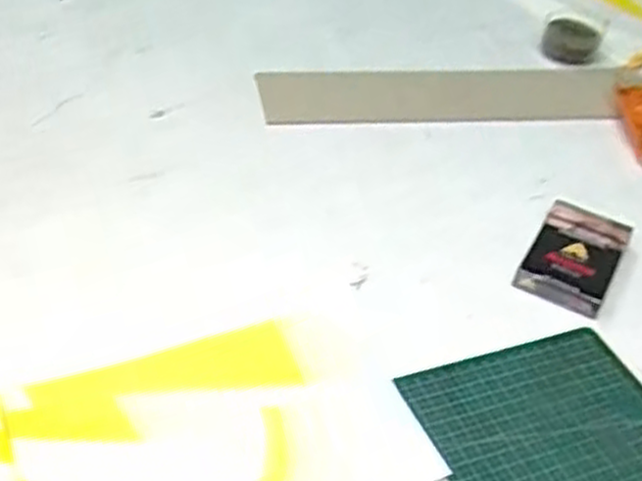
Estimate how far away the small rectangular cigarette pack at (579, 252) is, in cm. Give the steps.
Edges: (591, 211), (553, 303)
Physical size ≈ 7.4 cm
Size in the image = √((591 - 553)² + (303 - 211)²) = 100 px
Focal length ≈ 790 px
Distance from the camera = focal length × physical size / size in the image = 790 × 7.4 / 100 = 58.5 cm
